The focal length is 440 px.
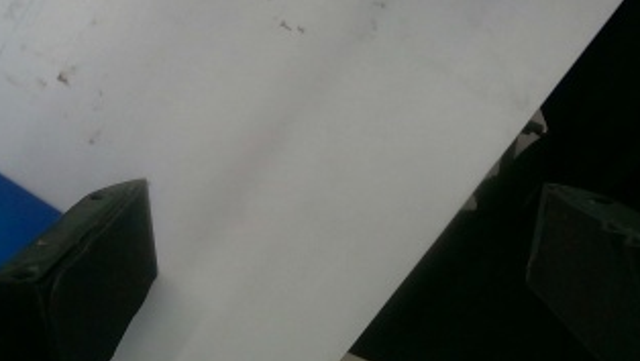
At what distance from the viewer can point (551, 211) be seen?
9.0 cm

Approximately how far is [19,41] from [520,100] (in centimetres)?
32.0

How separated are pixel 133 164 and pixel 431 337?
289 mm

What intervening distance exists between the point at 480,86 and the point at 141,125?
0.218 m

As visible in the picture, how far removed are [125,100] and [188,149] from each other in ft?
0.164

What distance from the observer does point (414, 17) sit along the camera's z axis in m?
0.278

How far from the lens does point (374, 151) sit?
290 mm

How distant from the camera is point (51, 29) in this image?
0.261 metres

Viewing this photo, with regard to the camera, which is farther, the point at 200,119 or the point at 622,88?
the point at 622,88

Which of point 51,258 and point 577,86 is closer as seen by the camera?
point 51,258

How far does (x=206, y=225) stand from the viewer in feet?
0.951

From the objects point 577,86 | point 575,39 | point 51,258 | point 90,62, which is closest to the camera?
point 51,258

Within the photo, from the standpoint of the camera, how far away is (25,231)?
0.238 metres

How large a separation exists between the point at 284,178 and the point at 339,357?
0.133m

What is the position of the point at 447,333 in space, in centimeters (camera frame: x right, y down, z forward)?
(11.0, 13.3, 39.3)

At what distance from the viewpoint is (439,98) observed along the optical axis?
0.287 metres

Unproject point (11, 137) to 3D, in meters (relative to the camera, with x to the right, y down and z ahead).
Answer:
(-0.199, -0.027, 0.270)

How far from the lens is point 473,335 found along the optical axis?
39.0 cm

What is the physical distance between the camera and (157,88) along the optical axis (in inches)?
10.73

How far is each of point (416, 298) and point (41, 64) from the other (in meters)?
0.336

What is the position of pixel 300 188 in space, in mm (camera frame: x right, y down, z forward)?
(-13, 5, 291)

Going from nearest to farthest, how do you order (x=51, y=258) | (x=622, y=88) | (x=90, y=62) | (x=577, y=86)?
(x=51, y=258) < (x=90, y=62) < (x=622, y=88) < (x=577, y=86)

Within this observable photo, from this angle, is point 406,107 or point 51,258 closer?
point 51,258
